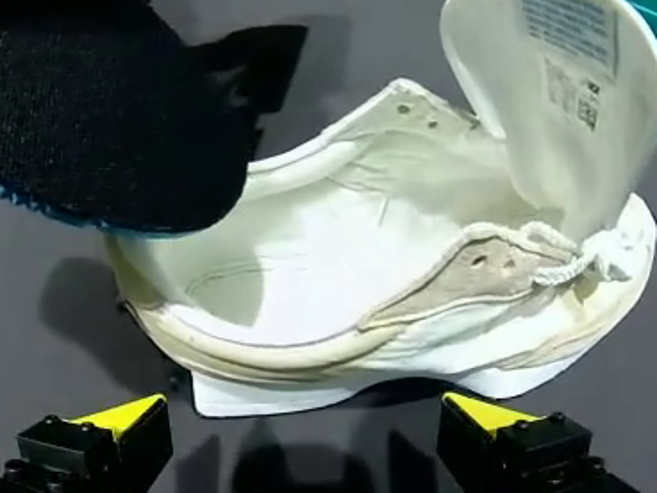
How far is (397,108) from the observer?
0.441 feet

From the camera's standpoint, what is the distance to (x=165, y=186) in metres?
0.09

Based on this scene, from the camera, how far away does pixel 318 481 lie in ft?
0.52

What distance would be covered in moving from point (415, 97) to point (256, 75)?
27.0 centimetres

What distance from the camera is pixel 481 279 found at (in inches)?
4.14

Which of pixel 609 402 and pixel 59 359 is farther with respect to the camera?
pixel 59 359

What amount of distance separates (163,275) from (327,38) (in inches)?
14.86

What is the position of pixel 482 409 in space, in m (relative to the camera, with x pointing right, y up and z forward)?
(0.046, -0.047, 0.096)

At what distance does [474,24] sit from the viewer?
0.10 meters

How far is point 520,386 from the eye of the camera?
0.16 m

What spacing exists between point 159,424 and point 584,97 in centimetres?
16.1

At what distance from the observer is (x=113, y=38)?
0.08 meters

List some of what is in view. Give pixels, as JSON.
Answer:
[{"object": "shoe", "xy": [406, 275]}]

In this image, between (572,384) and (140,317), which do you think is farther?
(572,384)

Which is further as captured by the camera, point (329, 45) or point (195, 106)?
point (329, 45)

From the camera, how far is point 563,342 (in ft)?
0.47

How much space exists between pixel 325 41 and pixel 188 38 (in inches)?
7.60

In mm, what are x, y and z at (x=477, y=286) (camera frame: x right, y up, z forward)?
(45, -12, 106)
